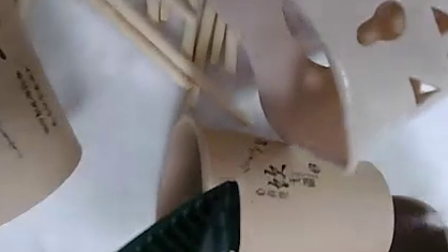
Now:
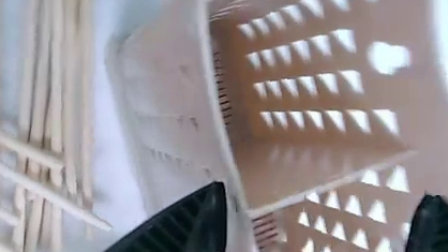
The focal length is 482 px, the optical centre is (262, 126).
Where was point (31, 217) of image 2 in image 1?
[203, 21]
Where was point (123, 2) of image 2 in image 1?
out of view
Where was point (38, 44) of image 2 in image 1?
out of view
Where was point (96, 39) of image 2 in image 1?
out of view
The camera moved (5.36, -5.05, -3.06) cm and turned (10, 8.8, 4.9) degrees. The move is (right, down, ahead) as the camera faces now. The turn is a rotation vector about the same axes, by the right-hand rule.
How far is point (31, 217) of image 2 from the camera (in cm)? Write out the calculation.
Same point in image 1: (203, 21)
Lens distortion: small
With the camera's turn undone = (203, 21) rotated by (-10, -8.8, -4.9) degrees = (123, 113)
Shift in y = 113 - 217 = -104 px
Pixels from centre = 113 - 126 = -13 px
Depth = (focal length * move down - pixels from centre * move ahead) / shift = (482 * (-5.05) - (-13) * (-3.06)) / (-104) = (-2434.1 - 39.78) / (-104) = -2473.88 / (-104) = 23.8 cm
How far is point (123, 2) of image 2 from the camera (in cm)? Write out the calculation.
Same point in image 1: out of view, so can't triangulate
Depth by eye: about 24.7 cm
